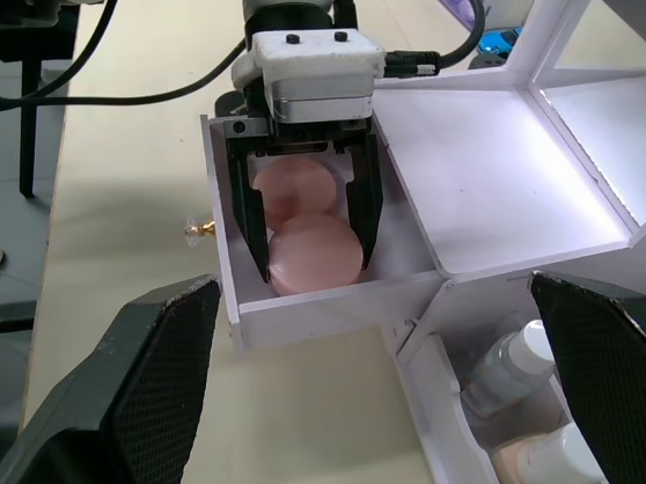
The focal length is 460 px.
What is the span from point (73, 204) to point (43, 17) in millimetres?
142

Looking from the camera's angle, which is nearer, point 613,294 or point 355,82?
point 613,294

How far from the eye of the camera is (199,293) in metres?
0.091

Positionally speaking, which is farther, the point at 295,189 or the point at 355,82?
the point at 295,189

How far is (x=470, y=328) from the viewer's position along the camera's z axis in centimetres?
27.4

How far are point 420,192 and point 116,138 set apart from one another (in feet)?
0.982

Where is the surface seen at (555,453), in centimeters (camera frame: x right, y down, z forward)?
(10.1, 9.2, 19.1)

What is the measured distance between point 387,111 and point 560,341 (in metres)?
0.232

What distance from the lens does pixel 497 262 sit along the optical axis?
235 mm

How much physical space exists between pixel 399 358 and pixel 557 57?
243 millimetres

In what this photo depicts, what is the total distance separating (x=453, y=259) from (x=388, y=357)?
0.119 metres

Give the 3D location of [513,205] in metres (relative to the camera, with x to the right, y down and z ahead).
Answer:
(0.111, -0.021, 0.261)

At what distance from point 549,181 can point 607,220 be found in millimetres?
40

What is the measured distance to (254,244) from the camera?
0.243 metres

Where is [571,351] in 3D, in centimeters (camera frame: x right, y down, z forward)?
(4.9, 2.1, 8.7)

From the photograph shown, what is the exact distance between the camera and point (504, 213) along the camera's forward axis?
25.6 centimetres

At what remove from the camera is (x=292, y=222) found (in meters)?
0.265

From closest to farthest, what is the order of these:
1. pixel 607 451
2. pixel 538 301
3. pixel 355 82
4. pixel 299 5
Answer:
pixel 607 451 < pixel 538 301 < pixel 355 82 < pixel 299 5

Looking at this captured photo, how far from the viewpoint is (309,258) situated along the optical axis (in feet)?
0.832

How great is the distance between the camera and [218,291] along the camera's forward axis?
0.342ft

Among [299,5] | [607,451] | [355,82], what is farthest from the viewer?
[299,5]

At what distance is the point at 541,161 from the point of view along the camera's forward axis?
289mm

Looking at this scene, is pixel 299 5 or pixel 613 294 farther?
pixel 299 5
